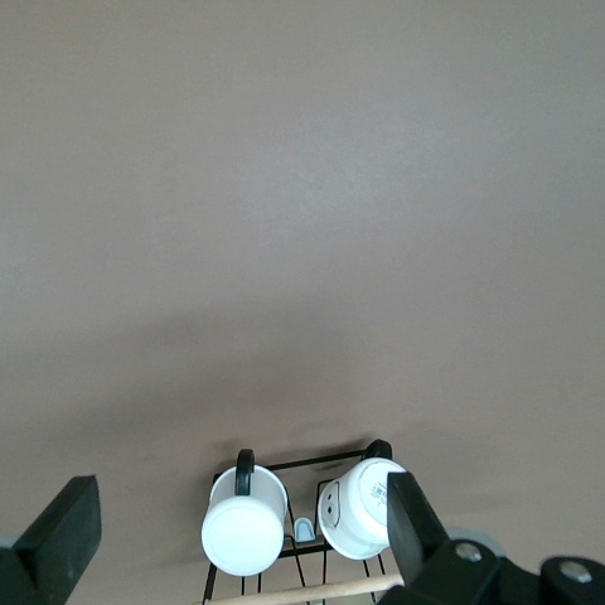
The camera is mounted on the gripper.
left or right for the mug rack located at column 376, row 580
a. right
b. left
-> a.
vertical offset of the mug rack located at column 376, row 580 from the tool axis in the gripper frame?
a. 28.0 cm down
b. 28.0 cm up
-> a.
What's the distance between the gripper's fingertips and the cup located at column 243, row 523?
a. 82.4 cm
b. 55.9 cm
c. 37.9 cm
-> c.
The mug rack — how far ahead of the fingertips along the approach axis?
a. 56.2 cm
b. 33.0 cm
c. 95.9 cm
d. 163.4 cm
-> b.
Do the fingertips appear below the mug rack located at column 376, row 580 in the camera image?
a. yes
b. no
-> b.
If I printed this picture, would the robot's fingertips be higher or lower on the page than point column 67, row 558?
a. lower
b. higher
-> b.
